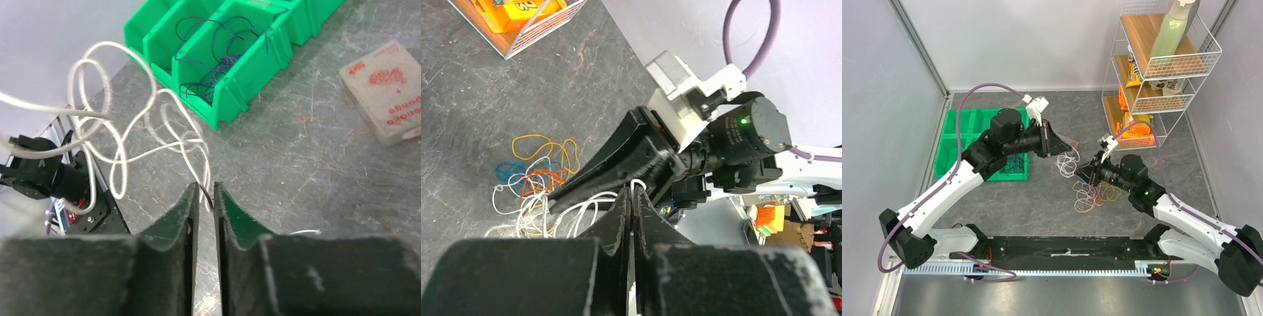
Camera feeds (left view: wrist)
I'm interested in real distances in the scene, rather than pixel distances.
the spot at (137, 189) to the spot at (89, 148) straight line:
0.198 m.
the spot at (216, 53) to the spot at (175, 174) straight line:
0.215 m.
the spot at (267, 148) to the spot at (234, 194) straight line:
0.078 m.
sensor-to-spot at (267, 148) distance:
0.354 m.
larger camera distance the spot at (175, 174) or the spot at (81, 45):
The spot at (81, 45).
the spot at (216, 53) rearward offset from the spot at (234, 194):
0.082 m.
